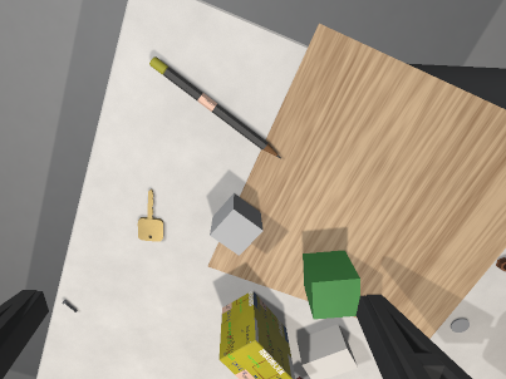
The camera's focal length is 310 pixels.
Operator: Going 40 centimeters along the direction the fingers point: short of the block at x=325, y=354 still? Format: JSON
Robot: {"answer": false}
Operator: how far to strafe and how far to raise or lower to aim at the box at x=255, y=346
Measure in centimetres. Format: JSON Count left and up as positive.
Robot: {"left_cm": -2.8, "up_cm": -20.6}
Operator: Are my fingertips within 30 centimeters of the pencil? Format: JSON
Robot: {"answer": true}
